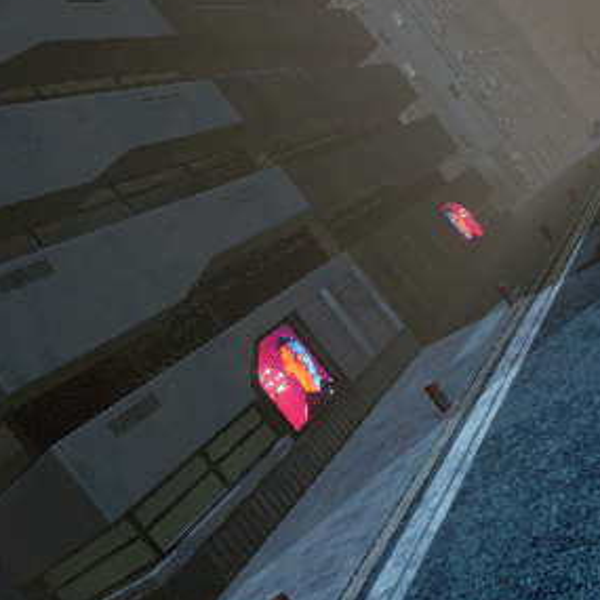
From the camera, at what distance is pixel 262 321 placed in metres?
15.0

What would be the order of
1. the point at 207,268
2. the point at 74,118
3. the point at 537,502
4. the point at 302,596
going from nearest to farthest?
the point at 537,502 → the point at 302,596 → the point at 74,118 → the point at 207,268

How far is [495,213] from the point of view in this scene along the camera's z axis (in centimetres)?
3047

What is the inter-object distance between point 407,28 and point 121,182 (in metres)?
34.8

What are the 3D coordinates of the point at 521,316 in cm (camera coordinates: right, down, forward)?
(458, 35, 1365)

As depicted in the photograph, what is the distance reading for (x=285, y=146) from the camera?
2345 cm

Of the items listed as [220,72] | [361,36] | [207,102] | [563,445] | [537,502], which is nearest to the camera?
[537,502]

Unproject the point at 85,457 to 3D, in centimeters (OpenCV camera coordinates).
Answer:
(-332, 247, 1061)

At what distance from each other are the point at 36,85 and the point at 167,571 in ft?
38.5

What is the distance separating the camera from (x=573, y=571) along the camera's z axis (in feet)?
15.7

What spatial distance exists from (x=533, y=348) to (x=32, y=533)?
9.02 metres

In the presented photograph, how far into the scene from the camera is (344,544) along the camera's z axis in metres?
8.72

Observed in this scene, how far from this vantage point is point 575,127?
69401mm

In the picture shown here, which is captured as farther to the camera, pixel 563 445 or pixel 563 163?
pixel 563 163

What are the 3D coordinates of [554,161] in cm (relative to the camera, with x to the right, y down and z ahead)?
(2176, -1176, 5660)

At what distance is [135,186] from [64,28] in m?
3.83

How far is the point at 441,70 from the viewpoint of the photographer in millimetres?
45206

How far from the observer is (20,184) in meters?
12.7

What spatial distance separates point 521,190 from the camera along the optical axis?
151ft

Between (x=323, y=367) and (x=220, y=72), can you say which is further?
(x=220, y=72)

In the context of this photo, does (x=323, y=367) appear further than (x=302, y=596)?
Yes

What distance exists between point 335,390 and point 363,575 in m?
7.95

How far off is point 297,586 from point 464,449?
9.19 ft
